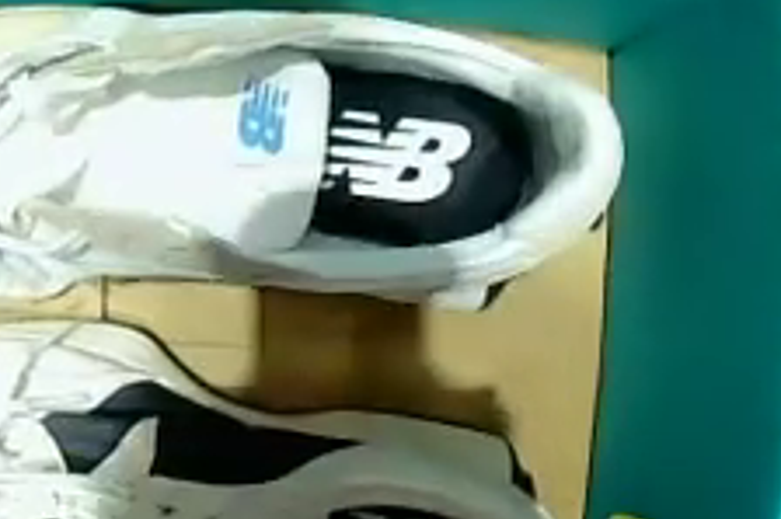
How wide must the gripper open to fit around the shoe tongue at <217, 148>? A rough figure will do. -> 50 mm
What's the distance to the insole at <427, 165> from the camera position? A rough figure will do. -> 228 mm
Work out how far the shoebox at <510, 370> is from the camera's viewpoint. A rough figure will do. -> 305 mm
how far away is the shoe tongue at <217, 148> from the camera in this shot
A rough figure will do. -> 223 mm
